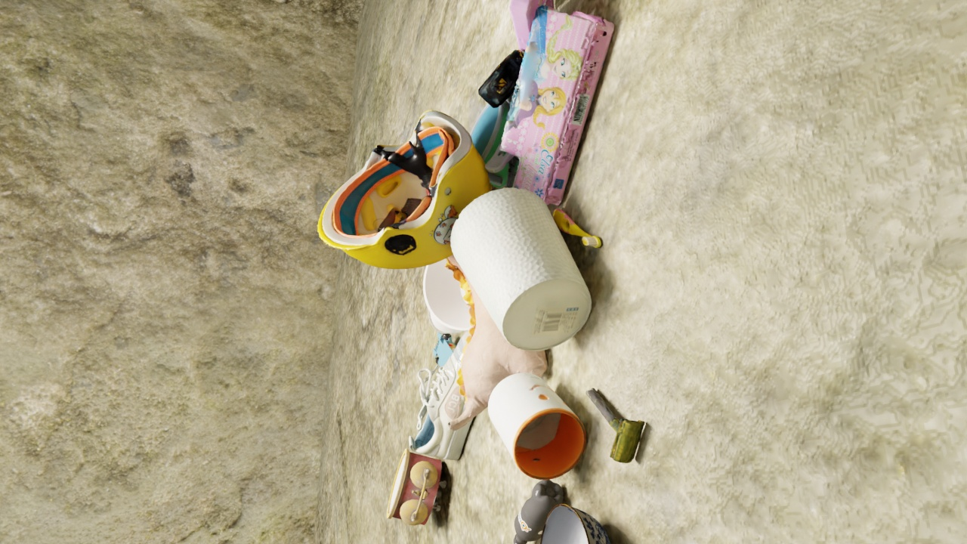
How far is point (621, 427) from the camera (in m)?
0.67
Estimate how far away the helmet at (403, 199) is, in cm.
94.5
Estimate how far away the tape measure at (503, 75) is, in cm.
93.8
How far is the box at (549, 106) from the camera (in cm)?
85.0
